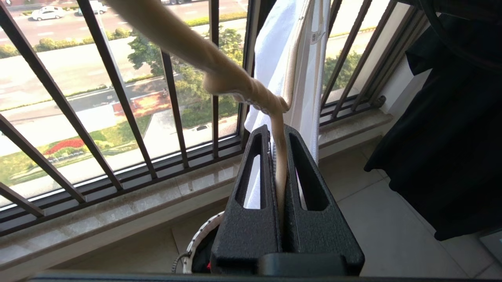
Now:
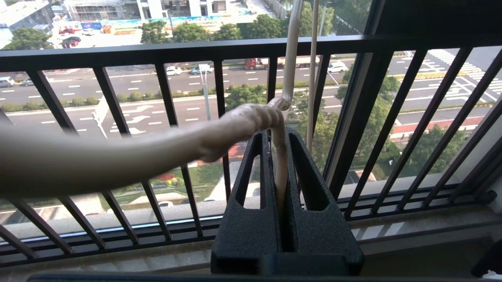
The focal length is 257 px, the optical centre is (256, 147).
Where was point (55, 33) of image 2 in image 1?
out of view
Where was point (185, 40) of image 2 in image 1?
out of view
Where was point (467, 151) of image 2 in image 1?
[363, 60]
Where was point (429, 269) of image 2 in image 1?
[340, 171]
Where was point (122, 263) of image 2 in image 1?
[31, 241]
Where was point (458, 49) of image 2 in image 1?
out of view
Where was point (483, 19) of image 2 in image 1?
out of view
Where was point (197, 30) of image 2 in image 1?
out of view
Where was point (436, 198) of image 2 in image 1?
[341, 110]
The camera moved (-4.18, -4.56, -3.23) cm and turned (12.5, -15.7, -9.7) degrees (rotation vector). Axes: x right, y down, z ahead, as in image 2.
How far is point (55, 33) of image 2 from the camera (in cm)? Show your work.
Same point in image 1: out of view, so can't triangulate
Estimated depth ≈ 46.7 cm
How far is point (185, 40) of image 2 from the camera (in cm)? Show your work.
Same point in image 1: out of view, so can't triangulate
Estimated depth ≈ 52.3 cm
